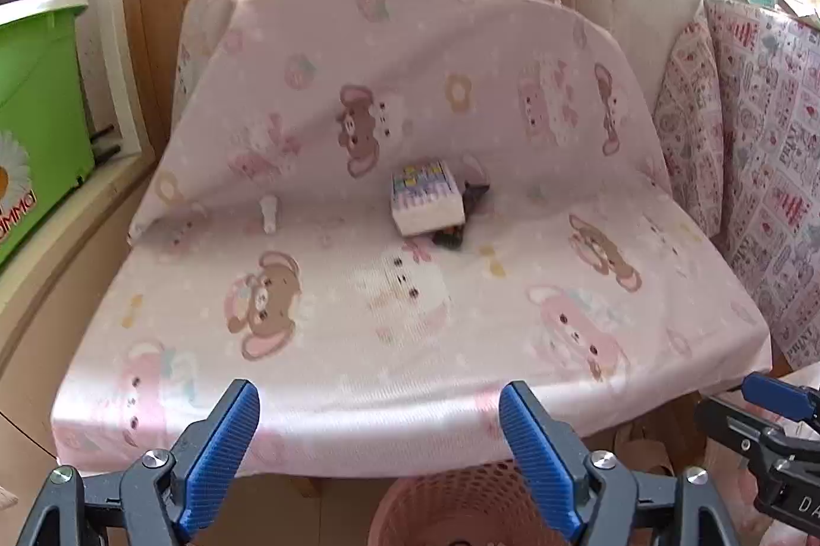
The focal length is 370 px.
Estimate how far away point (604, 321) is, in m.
0.21
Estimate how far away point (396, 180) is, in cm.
29.6
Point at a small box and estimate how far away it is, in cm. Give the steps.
Position in the image: (427, 199)
Edges: (390, 205), (458, 189)
Apparent size = sqrt((458 - 390)**2 + (205 - 189)**2) = 70 px
Actual size ~ 5.2 cm
Distance = focal length * actual size / apparent size = 370 * 5.2 / 70 = 27.5 cm
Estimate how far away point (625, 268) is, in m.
0.25
